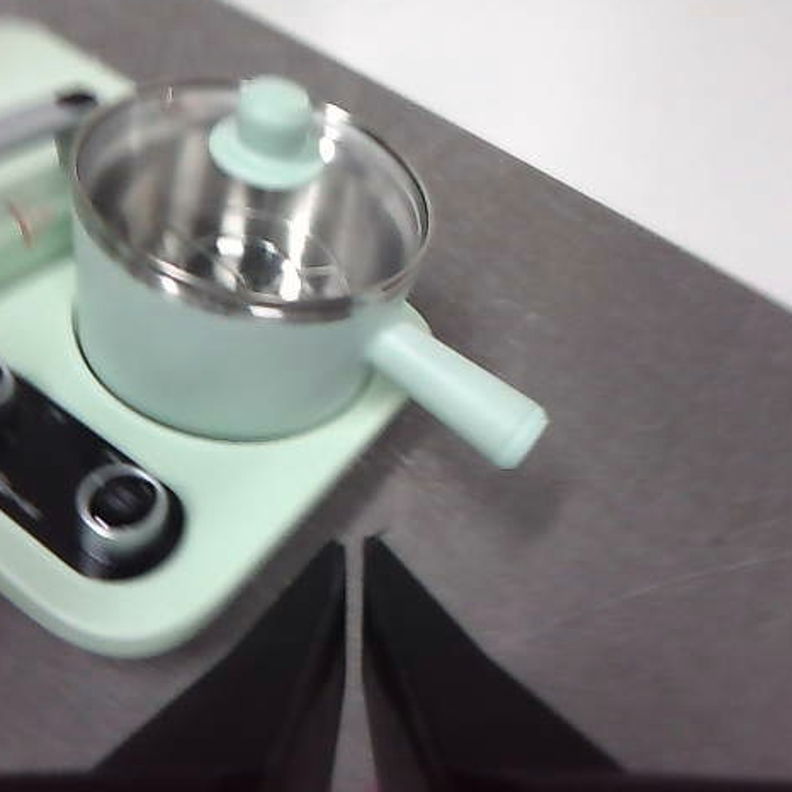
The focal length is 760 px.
Q: Where along the depth axis is the pot handle at <459, 396>, counting from the camera? In inches, please.
A: 12.8 inches
Q: How big is the sideways gap from the hand to the pot handle at <459, 396>, and which way? In inches, please.
A: 1.8 inches right
